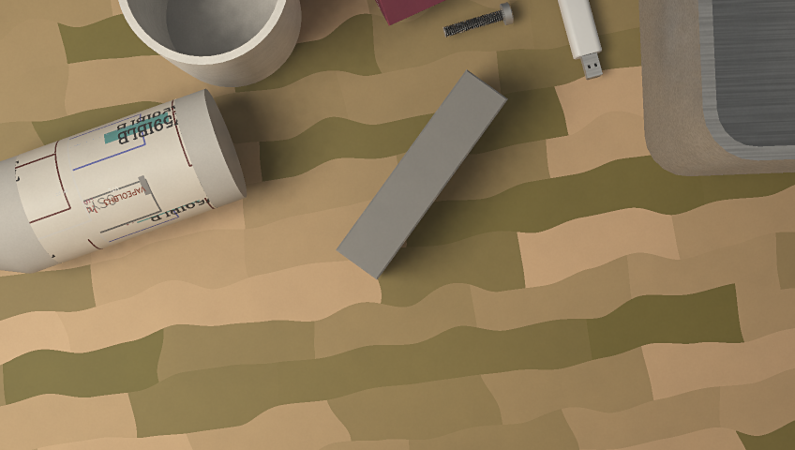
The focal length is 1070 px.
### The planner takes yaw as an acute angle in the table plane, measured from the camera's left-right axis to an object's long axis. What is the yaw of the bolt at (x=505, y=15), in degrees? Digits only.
17

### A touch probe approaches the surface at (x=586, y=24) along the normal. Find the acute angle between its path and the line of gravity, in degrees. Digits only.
1

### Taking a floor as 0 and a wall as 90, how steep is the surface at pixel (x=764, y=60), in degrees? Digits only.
0

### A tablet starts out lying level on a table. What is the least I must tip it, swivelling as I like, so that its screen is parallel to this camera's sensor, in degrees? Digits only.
1

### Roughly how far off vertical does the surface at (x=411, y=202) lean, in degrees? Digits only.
90

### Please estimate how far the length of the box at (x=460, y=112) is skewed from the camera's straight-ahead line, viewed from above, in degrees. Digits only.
36

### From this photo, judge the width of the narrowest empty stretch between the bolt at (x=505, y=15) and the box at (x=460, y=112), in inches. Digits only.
1

